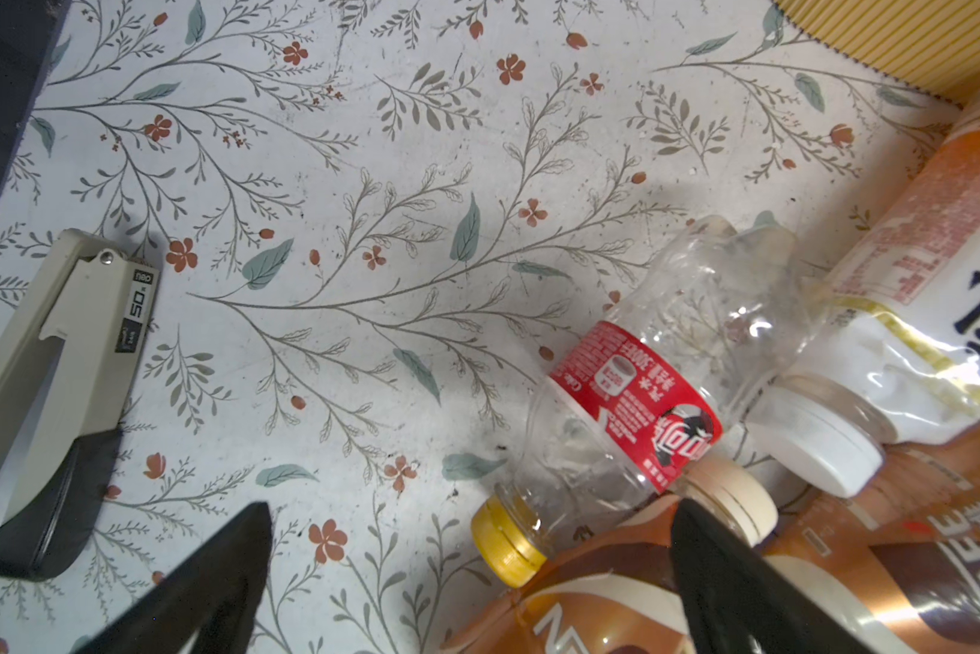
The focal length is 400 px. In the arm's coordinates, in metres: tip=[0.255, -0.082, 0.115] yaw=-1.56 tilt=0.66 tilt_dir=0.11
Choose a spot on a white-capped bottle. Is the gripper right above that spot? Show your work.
White-capped bottle: at (920, 282)
Where the gripper would land: (481, 449)
Error right in the picture ≈ 0.163 m
Error up in the picture ≈ 0.062 m
Picture right, in the arm's axes = (cos(yaw), sin(yaw)) = (cos(-1.56), sin(-1.56)) = (0.011, -1.000)
Picture up, in the arm's axes = (-sin(yaw), cos(yaw)) = (1.000, 0.011)
Move = error right × picture right + error up × picture up = 0.163 × (0.011, -1.000) + 0.062 × (1.000, 0.011) = (0.064, -0.162) m
Goal = tip + move = (0.255, -0.082) + (0.064, -0.162) = (0.319, -0.244) m
Length of the move = √(0.064² + (-0.162)²) = 0.174 m
Lined up (within 0.02 m)? 0.174 ≥ 0.02, so no
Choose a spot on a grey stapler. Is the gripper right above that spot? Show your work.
Grey stapler: at (29, 394)
Where the gripper would land: (481, 449)
Error right in the picture ≈ -0.218 m
Error up in the picture ≈ 0.026 m
Picture right, in the arm's axes = (cos(yaw), sin(yaw)) = (cos(-1.56), sin(-1.56)) = (0.011, -1.000)
Picture up, in the arm's axes = (-sin(yaw), cos(yaw)) = (1.000, 0.011)
Move = error right × picture right + error up × picture up = -0.218 × (0.011, -1.000) + 0.026 × (1.000, 0.011) = (0.024, 0.218) m
Goal = tip + move = (0.255, -0.082) + (0.024, 0.218) = (0.279, 0.136) m
Length of the move = √(0.024² + 0.218²) = 0.219 m
Lined up (within 0.02 m)? 0.219 ≥ 0.02, so no
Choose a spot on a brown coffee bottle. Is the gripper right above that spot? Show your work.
Brown coffee bottle: at (578, 614)
Where the gripper would land: (481, 449)
Error right in the picture ≈ 0.036 m
Error up in the picture ≈ -0.044 m
Picture right, in the arm's axes = (cos(yaw), sin(yaw)) = (cos(-1.56), sin(-1.56)) = (0.011, -1.000)
Picture up, in the arm's axes = (-sin(yaw), cos(yaw)) = (1.000, 0.011)
Move = error right × picture right + error up × picture up = 0.036 × (0.011, -1.000) + (-0.044) × (1.000, 0.011) = (-0.044, -0.036) m
Goal = tip + move = (0.255, -0.082) + (-0.044, -0.036) = (0.211, -0.118) m
Length of the move = √((-0.044)² + (-0.036)²) = 0.057 m
Lined up (within 0.02 m)? 0.057 ≥ 0.02, so no
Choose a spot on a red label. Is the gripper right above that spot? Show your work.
Red label: at (634, 408)
Where the gripper would land: (481, 449)
Error right in the picture ≈ 0.055 m
Error up in the picture ≈ 0.022 m
Picture right, in the arm's axes = (cos(yaw), sin(yaw)) = (cos(-1.56), sin(-1.56)) = (0.011, -1.000)
Picture up, in the arm's axes = (-sin(yaw), cos(yaw)) = (1.000, 0.011)
Move = error right × picture right + error up × picture up = 0.055 × (0.011, -1.000) + 0.022 × (1.000, 0.011) = (0.023, -0.055) m
Goal = tip + move = (0.255, -0.082) + (0.023, -0.055) = (0.278, -0.137) m
Length of the move = √(0.023² + (-0.055)²) = 0.060 m
Lined up (within 0.02 m)? 0.060 ≥ 0.02, so no
